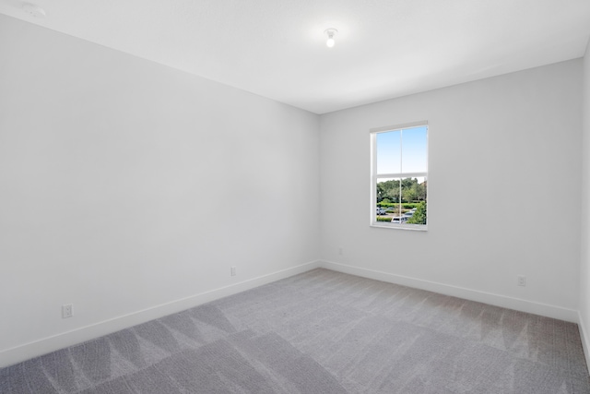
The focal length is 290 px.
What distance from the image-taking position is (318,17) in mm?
2285

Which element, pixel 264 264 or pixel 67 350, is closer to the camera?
pixel 67 350

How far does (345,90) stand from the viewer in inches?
155

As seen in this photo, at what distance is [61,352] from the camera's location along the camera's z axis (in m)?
2.44

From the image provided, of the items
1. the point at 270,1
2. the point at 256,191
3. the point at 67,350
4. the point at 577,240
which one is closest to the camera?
the point at 270,1

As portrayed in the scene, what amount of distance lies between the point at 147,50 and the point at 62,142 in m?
1.17

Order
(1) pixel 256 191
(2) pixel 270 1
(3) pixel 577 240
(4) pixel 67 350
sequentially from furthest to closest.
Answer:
(1) pixel 256 191
(3) pixel 577 240
(4) pixel 67 350
(2) pixel 270 1

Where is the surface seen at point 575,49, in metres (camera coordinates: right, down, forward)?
(2.69, -1.41, 2.76)

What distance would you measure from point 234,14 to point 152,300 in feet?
9.40

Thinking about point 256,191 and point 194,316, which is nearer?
point 194,316

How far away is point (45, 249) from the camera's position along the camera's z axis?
2.45m

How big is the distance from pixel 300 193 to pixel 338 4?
120 inches

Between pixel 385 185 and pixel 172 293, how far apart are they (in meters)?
3.31

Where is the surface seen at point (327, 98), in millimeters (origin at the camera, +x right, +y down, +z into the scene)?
(482, -1454, 4242)

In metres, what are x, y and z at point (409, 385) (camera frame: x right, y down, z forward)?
(0.81, 1.33, 2.03)

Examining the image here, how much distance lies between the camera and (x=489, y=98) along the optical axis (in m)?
3.43

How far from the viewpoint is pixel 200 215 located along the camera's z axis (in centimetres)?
349

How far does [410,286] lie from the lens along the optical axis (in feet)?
13.4

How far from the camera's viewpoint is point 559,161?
9.88 feet

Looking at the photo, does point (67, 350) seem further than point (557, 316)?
No

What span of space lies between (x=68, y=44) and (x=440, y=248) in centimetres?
462

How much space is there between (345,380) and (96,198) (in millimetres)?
2663

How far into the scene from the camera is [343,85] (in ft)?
12.2
